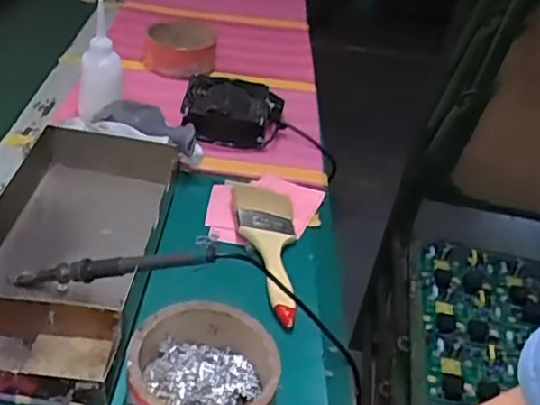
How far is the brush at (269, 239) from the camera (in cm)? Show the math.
Edge pixels: (265, 187), (283, 327)
True size across the line of sight ≈ 15.5 cm
Size in the image = √((283 − 265)² + (327 − 187)²) = 141 px
Focal length ≈ 620 px
Depth = focal length × true size / size in the image = 620 × 15.5 / 141 = 68.2 cm
